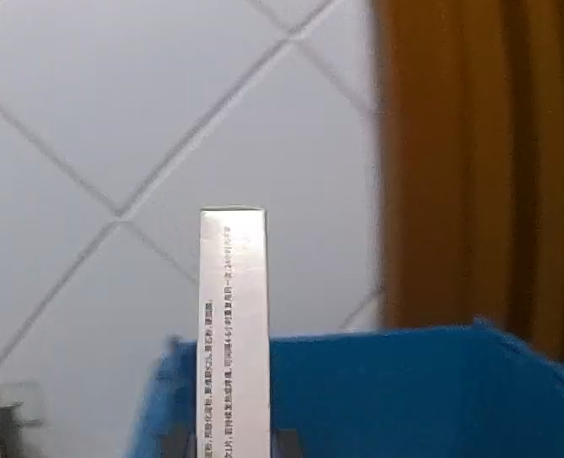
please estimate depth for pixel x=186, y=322 The depth is 0.851 m.
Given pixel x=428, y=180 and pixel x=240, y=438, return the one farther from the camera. Pixel x=428, y=180 is the farther one.
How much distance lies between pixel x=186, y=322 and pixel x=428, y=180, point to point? About 0.460 m apart.
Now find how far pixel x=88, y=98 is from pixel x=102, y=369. It's about 0.453 m.
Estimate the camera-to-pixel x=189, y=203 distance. I'd say 0.840 m.
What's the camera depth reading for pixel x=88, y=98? It's about 0.788 m away.
